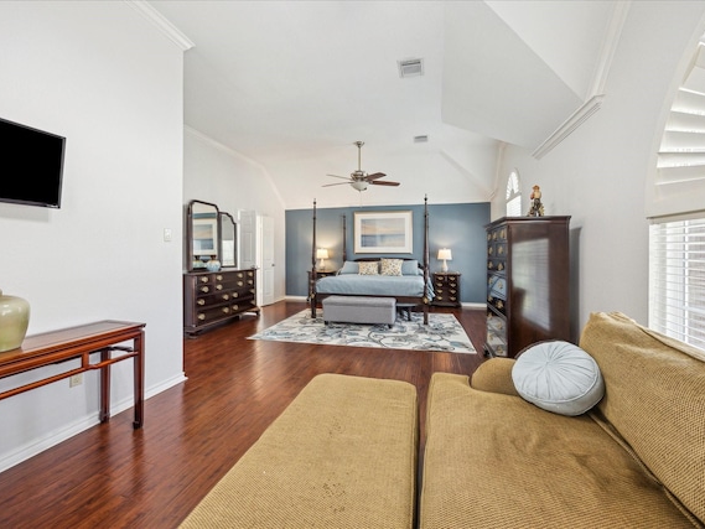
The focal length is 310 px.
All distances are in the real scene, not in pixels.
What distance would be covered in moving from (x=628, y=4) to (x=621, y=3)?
43mm

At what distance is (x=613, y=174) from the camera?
217 centimetres

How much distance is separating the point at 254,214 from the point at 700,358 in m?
6.28

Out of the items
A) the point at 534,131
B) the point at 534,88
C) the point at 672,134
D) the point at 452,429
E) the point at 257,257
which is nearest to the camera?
the point at 452,429

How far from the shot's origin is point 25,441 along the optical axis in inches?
69.1

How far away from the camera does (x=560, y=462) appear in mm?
1046

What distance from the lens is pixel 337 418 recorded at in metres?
1.38

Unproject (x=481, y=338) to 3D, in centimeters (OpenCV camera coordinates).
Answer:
(175, 102, 433)

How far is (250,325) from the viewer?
16.8ft

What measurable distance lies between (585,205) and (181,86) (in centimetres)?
358

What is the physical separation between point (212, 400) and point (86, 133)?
2.12 metres

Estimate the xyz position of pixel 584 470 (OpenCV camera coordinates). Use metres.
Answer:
(0.73, 0.65, 1.01)

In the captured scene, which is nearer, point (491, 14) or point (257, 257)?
point (491, 14)

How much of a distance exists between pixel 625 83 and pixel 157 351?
3905mm

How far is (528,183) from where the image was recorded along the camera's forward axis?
407cm

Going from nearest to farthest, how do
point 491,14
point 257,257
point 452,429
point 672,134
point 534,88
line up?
point 452,429 < point 672,134 < point 491,14 < point 534,88 < point 257,257

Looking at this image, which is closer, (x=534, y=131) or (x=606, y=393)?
(x=606, y=393)

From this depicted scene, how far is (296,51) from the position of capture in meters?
2.93

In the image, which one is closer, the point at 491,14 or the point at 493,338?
the point at 491,14

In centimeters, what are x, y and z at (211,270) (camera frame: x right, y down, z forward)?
(-225, 10, 493)

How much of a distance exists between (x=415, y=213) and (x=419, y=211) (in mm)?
97

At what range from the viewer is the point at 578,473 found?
3.24 ft

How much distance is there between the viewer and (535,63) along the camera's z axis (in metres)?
2.36
